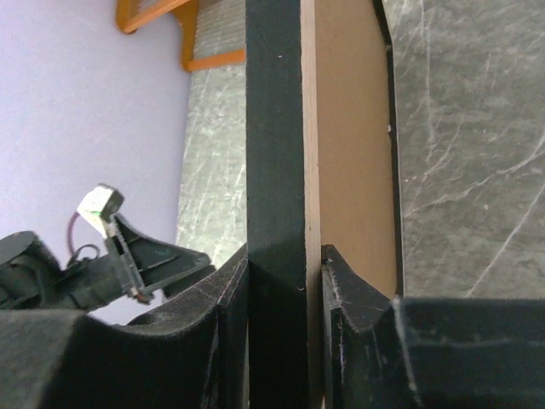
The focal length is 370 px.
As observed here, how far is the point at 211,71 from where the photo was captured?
764 mm

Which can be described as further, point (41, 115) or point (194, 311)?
point (41, 115)

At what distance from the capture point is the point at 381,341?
0.134 ft

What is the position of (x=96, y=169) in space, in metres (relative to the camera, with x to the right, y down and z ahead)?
(-0.351, -0.071, 0.774)

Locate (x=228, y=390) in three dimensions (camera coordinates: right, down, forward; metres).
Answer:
(-0.010, 0.041, 0.082)

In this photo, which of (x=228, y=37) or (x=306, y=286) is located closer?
(x=306, y=286)

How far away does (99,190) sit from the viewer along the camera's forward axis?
48.6 centimetres

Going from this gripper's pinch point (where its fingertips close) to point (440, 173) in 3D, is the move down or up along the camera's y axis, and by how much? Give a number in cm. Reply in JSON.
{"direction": "up", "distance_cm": 5.1}

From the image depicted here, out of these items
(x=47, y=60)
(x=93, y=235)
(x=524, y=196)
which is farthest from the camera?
(x=93, y=235)

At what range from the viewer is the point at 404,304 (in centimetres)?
3.3

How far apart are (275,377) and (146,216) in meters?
0.794

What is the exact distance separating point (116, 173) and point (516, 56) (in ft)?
2.399

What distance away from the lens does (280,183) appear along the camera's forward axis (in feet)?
0.378

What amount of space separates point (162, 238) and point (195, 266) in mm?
463

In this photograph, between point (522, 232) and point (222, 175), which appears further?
point (222, 175)

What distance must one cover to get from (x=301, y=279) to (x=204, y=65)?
29.60 inches

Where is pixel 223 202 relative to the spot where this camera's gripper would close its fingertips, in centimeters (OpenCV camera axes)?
(-10.0, -2.2, 57.2)

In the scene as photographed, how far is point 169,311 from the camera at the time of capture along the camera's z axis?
0.080 metres

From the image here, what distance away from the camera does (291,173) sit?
0.374 feet

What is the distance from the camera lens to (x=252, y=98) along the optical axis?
0.398 ft

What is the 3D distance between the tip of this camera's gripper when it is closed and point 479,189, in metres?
0.283

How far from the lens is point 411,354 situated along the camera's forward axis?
0.032 meters

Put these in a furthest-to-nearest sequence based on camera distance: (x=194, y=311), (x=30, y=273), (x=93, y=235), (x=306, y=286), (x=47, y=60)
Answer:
1. (x=93, y=235)
2. (x=47, y=60)
3. (x=30, y=273)
4. (x=306, y=286)
5. (x=194, y=311)

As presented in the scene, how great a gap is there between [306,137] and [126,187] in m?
0.771

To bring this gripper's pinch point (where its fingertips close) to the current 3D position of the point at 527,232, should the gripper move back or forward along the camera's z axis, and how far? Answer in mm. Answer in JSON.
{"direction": "forward", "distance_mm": 166}

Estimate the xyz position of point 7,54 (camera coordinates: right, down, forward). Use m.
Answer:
(-0.445, -0.252, 0.659)

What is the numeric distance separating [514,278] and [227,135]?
53.7 cm
